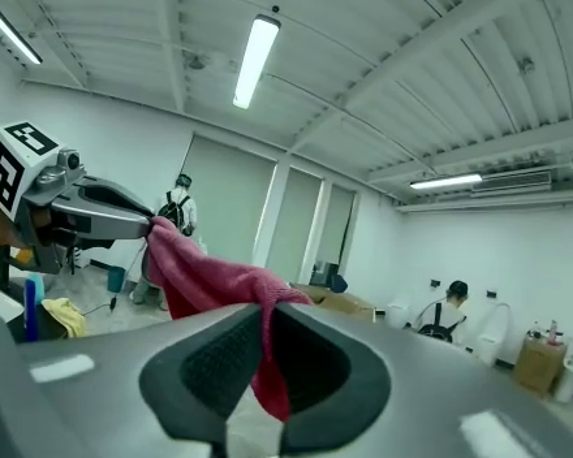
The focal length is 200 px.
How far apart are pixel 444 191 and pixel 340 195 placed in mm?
2296

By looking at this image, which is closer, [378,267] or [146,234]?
[146,234]

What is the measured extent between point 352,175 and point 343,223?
3.504 feet

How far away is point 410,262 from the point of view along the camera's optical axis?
4.309 metres

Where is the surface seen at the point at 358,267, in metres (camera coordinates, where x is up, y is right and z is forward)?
(-0.868, 1.607, 4.316)

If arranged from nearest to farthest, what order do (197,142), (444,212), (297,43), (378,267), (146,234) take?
(146,234) → (297,43) → (197,142) → (444,212) → (378,267)

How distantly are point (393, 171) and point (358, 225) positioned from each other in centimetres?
141.2

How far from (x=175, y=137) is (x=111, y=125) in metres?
1.174

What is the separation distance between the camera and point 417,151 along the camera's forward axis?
2.654 m

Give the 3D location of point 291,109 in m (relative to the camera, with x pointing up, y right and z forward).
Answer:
(1.632, 0.088, 2.419)

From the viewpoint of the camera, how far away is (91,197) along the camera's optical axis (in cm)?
15.9

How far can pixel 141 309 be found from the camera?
6.439ft

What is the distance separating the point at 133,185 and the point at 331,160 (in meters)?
3.550

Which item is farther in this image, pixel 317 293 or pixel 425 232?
pixel 425 232

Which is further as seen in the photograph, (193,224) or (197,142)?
(197,142)

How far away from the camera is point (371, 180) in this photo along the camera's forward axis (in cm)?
383.6

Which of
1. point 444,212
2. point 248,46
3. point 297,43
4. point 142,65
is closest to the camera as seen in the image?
point 248,46

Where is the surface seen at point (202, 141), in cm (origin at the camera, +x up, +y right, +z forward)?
(153.0, -146.6, 304.3)

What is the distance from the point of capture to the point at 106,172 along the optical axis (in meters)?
2.325

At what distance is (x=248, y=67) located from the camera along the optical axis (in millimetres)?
1348

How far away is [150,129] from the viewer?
255.9 cm

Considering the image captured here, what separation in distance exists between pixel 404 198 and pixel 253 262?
3.836 metres

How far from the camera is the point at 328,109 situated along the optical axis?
2.205 meters
